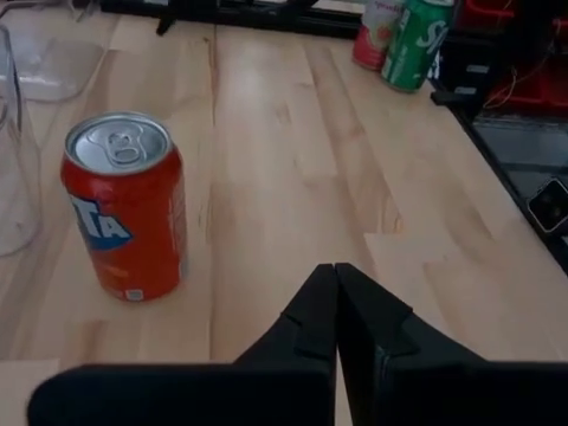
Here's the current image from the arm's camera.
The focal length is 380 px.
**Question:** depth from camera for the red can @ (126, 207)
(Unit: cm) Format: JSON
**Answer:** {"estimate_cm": 21.0}

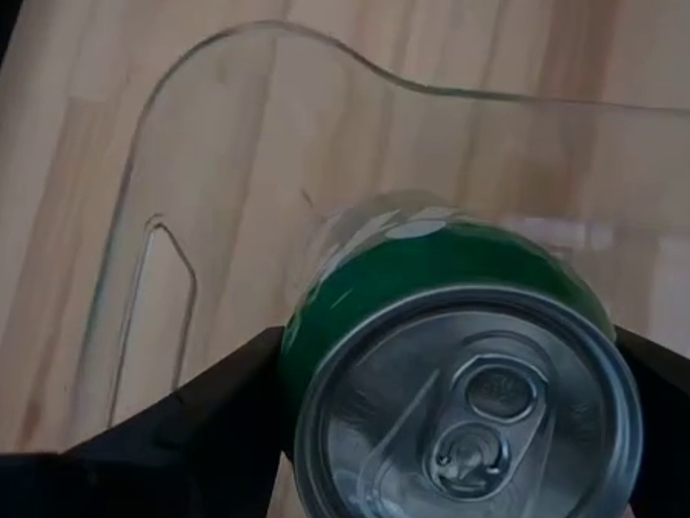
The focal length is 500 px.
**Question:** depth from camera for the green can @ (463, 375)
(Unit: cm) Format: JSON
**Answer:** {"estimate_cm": 7.4}

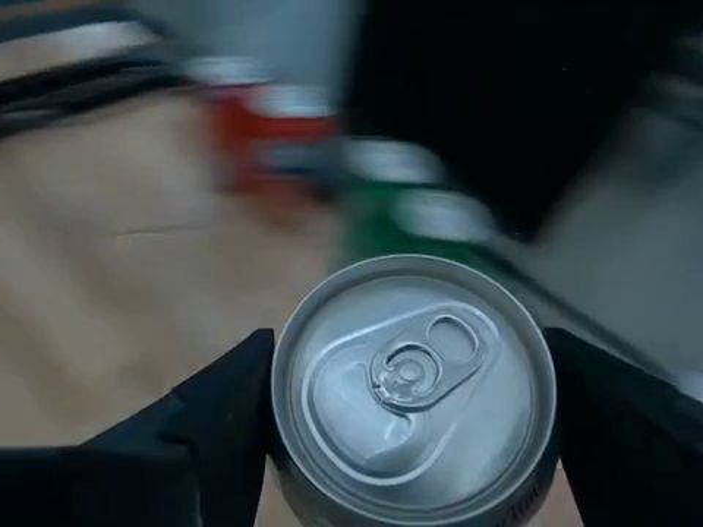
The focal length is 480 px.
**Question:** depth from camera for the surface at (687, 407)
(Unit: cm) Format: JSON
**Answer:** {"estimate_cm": 6.5}

